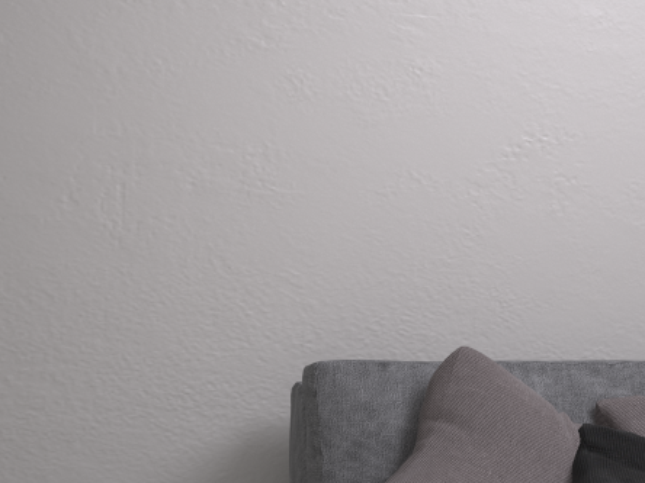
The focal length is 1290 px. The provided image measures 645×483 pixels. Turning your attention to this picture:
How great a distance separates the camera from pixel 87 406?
2.53 m

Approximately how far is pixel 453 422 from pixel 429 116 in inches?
28.9

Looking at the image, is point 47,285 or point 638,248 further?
point 638,248

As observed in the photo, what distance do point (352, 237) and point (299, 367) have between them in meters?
0.28

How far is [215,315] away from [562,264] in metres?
0.74

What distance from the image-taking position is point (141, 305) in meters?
2.55

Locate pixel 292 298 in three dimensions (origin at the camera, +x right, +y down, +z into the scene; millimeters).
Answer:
(-57, 113, 2606)

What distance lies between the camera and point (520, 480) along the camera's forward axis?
2099 millimetres

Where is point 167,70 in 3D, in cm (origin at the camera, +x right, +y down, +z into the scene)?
(-30, -33, 256)

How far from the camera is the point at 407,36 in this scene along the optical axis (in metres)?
2.65

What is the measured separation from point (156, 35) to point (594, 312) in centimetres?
108

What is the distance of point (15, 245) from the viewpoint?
8.20 ft

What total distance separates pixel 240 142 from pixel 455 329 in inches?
23.1

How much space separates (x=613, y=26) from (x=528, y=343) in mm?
716

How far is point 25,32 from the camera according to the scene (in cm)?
250

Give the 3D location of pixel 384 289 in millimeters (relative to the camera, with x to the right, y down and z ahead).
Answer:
(127, 98, 2645)

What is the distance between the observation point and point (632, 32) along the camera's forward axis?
2758mm

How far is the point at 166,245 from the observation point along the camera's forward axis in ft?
8.38

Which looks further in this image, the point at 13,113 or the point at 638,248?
the point at 638,248

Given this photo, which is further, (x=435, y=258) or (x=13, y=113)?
(x=435, y=258)

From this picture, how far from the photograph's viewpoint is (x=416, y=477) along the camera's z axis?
2.08 meters
